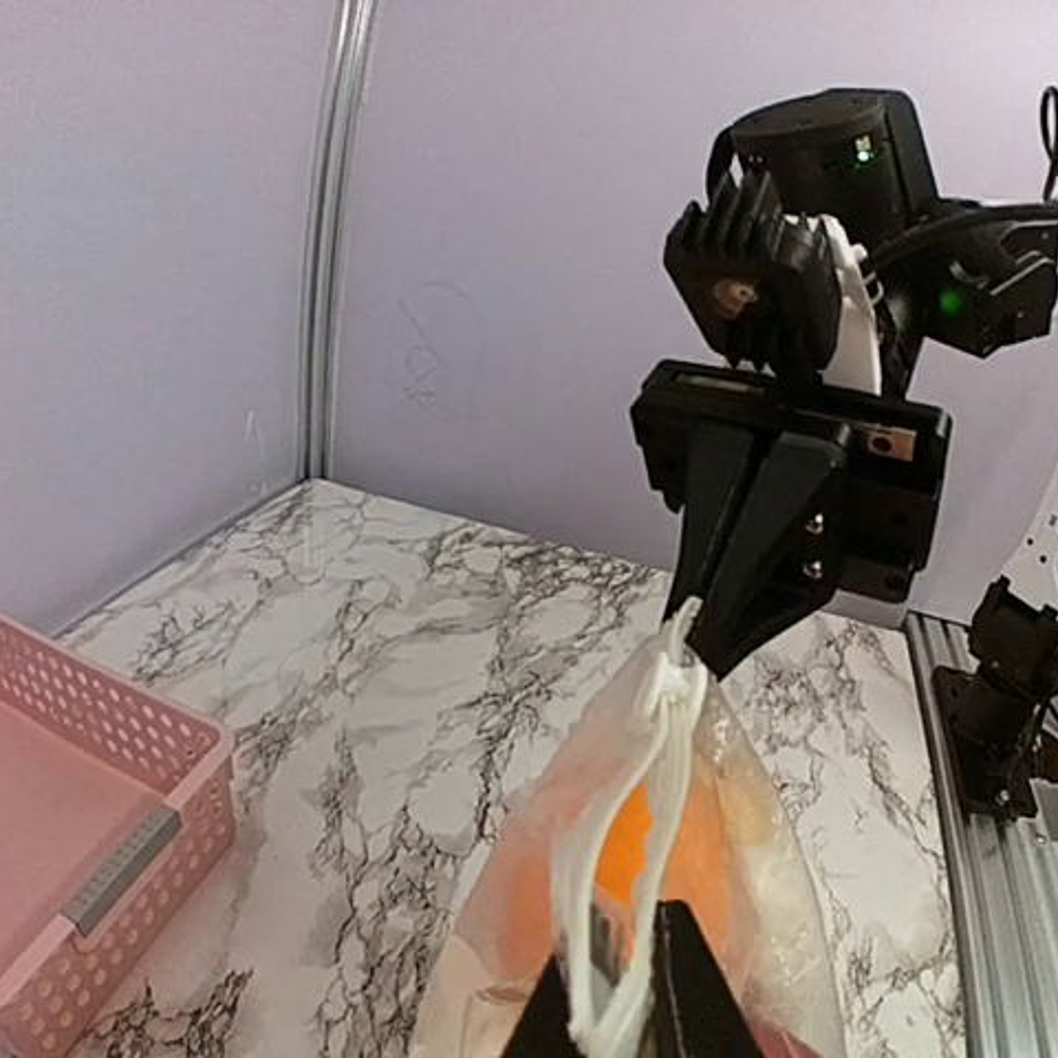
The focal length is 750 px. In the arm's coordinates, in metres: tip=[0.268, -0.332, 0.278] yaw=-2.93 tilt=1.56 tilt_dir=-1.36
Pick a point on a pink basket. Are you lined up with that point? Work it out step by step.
Pink basket: pixel (71, 814)
Where the gripper would land if it went straight down: below the picture
Offset right in the picture ~ -0.303 m
Offset up in the picture ~ 0.182 m
Picture right, in the arm's axes = (cos(yaw), sin(yaw)) = (cos(-2.93), sin(-2.93)) = (-0.978, -0.210)
Picture up, in the arm's axes = (-sin(yaw), cos(yaw)) = (0.210, -0.978)
Move = offset right * picture right + offset up * picture up = -0.303 * (-0.978, -0.210) + 0.182 * (0.210, -0.978) = (0.335, -0.114) m
Goal = tip + move = (0.268, -0.332) + (0.335, -0.114) = (0.603, -0.446) m
Distance to move = sqrt(0.335**2 + (-0.114)**2) = 0.354 m
Lined up (within 0.02 m)? 0.354 >= 0.02, so no
